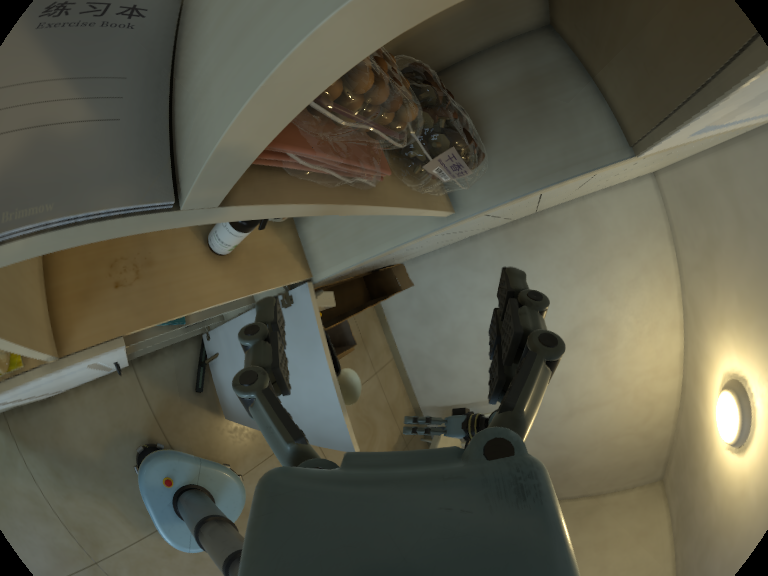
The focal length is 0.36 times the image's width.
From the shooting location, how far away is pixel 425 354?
2.296 metres

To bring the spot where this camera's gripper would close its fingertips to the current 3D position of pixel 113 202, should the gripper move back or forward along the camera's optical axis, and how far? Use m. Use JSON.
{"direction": "back", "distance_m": 0.079}

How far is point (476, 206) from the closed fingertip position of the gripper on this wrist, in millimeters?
349

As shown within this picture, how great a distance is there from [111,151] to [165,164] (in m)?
0.029

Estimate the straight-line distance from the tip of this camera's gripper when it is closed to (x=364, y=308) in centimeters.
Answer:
105.5

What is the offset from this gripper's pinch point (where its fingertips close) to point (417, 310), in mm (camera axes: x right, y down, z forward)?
(274, 176, 2097)

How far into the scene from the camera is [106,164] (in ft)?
0.207

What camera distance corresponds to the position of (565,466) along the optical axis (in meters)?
1.765

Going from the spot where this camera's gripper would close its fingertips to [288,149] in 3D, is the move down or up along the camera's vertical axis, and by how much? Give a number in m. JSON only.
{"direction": "up", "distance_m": 0.087}

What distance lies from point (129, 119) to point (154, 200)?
0.050m

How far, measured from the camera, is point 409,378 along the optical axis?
8.016ft

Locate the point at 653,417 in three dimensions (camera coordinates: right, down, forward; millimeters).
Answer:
(2224, 1069, 1276)

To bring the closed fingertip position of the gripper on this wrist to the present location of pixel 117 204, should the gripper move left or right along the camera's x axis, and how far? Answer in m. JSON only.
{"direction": "left", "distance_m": 0.109}

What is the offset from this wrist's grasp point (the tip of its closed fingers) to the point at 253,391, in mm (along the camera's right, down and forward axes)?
(-49, 26, -62)

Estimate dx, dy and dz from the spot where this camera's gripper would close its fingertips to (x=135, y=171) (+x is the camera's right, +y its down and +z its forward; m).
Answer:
(-0.110, -0.060, -0.070)

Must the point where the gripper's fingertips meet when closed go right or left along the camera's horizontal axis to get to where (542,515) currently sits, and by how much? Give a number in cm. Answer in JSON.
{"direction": "right", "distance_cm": 2.8}

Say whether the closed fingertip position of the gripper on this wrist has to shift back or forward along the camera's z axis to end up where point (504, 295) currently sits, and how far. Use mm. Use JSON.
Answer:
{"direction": "back", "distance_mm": 25}

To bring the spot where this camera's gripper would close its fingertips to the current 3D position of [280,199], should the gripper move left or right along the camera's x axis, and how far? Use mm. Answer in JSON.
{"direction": "left", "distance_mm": 65}

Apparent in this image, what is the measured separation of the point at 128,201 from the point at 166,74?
3.57 inches

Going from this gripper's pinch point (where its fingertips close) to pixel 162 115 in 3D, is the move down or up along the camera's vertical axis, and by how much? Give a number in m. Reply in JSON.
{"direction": "up", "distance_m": 0.097}
